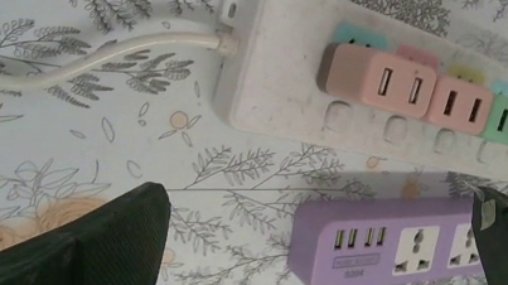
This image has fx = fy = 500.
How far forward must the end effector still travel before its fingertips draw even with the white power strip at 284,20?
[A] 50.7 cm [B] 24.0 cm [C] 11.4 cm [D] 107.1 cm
[C]
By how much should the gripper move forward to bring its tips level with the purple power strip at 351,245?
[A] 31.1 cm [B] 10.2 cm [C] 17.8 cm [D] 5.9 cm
[D]
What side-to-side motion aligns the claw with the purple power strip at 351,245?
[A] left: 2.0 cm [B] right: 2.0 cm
[B]
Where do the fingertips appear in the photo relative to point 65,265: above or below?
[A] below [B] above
[B]
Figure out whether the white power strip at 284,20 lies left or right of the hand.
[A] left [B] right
[A]
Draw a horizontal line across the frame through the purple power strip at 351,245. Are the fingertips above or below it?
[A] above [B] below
[A]
